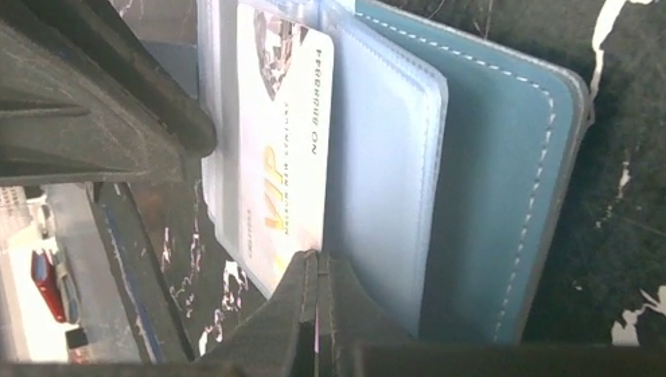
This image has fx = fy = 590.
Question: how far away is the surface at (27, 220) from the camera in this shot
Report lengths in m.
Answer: In this image, the depth of the surface at (27, 220) is roughly 1.110 m.

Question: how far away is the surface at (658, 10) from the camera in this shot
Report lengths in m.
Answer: In this image, the depth of the surface at (658, 10) is roughly 0.080 m.

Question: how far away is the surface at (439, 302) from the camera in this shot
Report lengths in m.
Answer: In this image, the depth of the surface at (439, 302) is roughly 0.123 m.

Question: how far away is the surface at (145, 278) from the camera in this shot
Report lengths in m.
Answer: In this image, the depth of the surface at (145, 278) is roughly 0.426 m.

